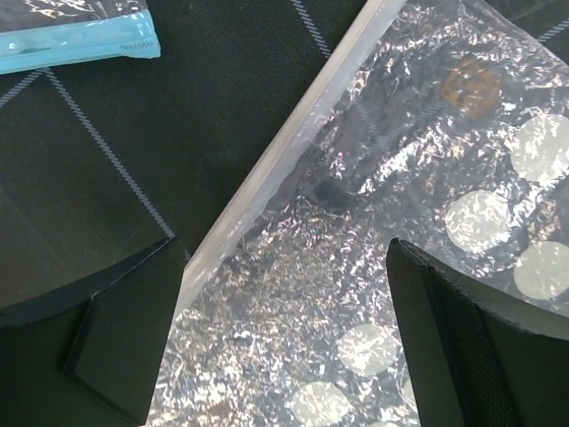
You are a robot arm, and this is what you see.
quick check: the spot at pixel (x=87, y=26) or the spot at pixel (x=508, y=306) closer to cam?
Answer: the spot at pixel (x=508, y=306)
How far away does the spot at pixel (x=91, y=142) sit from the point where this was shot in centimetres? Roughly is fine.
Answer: approximately 18 cm
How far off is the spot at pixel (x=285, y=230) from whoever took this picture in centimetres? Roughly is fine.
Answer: approximately 19 cm
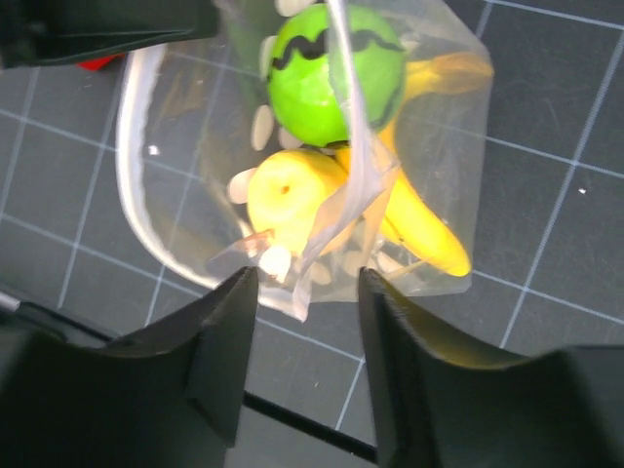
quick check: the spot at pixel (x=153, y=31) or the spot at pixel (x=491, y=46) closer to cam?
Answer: the spot at pixel (x=153, y=31)
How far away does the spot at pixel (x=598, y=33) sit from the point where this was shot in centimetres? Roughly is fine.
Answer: approximately 30 cm
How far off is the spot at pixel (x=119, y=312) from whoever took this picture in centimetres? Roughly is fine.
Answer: approximately 39 cm
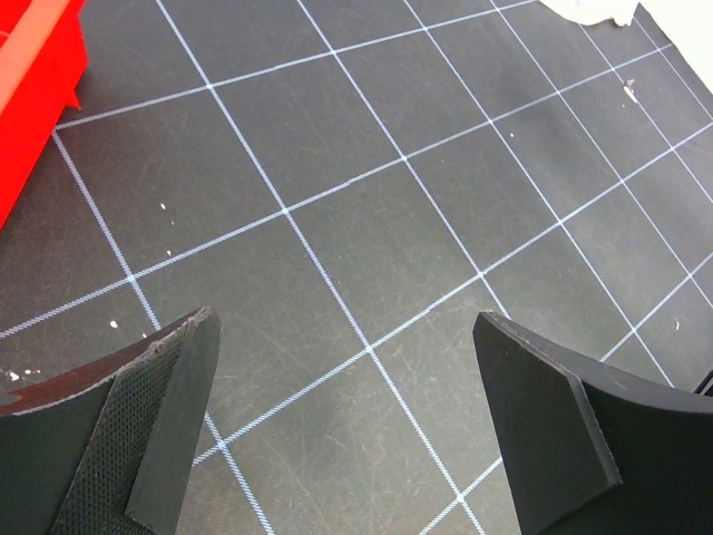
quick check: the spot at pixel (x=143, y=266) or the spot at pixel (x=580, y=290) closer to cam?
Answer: the spot at pixel (x=143, y=266)
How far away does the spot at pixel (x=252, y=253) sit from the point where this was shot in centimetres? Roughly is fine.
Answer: approximately 28 cm
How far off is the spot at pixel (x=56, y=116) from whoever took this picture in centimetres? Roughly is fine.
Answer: approximately 26 cm
